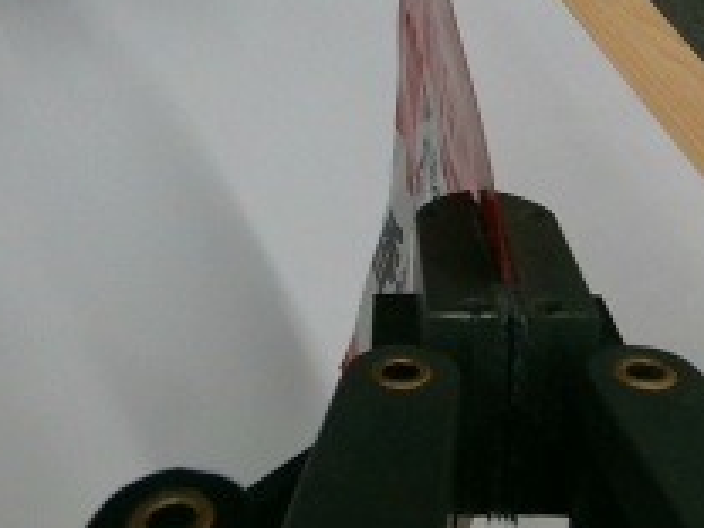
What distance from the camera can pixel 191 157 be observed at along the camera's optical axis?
409mm

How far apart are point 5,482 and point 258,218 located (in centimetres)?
16.6

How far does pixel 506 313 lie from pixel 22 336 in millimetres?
329

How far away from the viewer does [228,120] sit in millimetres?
422

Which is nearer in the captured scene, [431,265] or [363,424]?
[363,424]

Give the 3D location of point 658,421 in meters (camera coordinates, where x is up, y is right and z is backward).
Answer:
(-0.014, 0.027, -0.063)

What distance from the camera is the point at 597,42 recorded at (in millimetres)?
501

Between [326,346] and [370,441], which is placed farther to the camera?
[326,346]

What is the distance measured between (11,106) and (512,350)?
39.7 cm

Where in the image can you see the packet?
(428, 89)

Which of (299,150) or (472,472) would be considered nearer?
(472,472)

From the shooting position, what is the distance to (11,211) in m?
0.386

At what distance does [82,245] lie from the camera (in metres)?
0.383

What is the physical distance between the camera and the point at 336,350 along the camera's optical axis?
1.228 ft

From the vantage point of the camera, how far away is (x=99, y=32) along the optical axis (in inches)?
17.14

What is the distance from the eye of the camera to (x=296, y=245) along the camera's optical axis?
1.296 ft

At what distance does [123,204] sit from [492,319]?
13.52 inches

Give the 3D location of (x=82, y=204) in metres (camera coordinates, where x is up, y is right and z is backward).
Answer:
(0.031, -0.138, -0.392)
